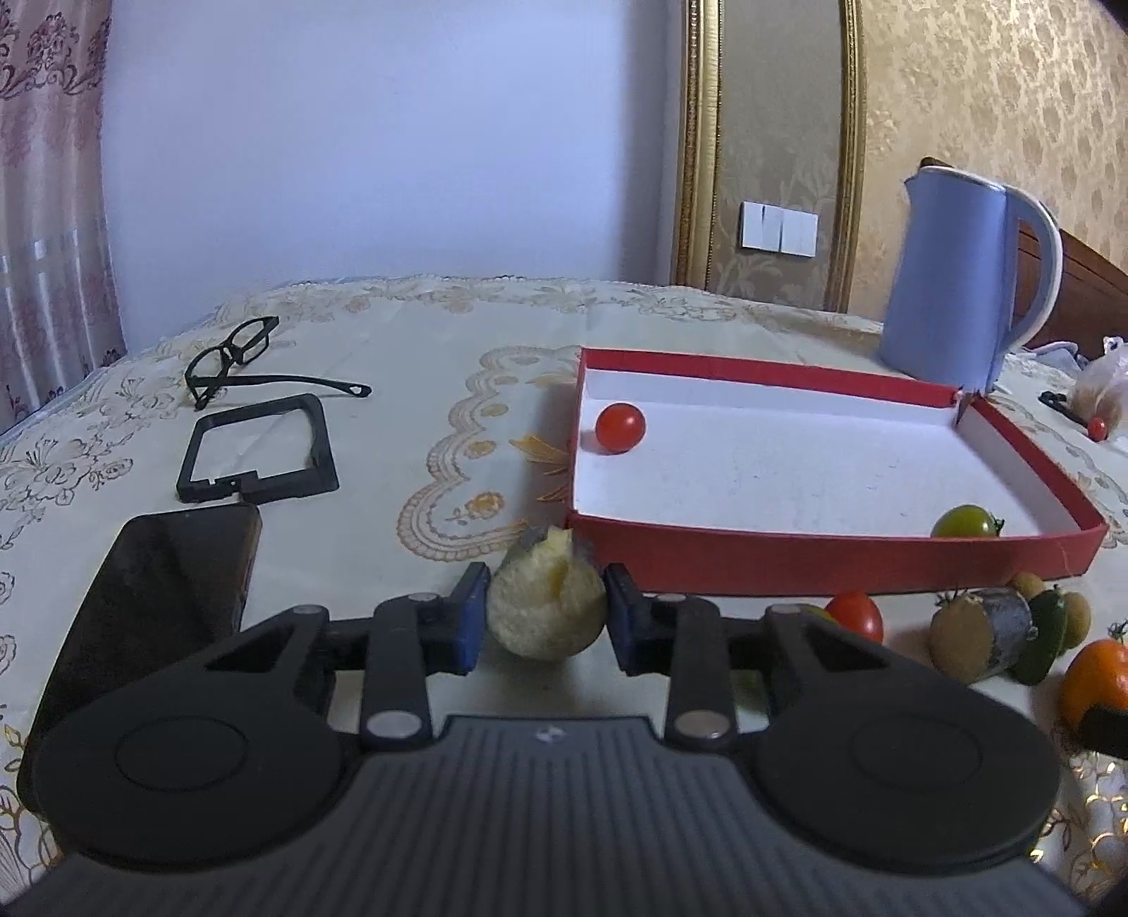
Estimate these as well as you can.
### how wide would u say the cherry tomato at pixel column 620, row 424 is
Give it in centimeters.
I'd estimate 2.7 centimeters.

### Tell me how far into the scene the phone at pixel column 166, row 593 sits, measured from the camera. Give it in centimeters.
Around 16.0 centimeters.

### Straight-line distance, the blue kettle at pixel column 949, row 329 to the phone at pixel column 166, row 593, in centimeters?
roughly 63.0 centimeters

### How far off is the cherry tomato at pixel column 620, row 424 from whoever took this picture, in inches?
Approximately 10.9 inches.

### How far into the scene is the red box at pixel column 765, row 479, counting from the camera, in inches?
That's 10.5 inches.

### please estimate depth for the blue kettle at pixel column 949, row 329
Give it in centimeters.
Estimated at 40.6 centimeters.

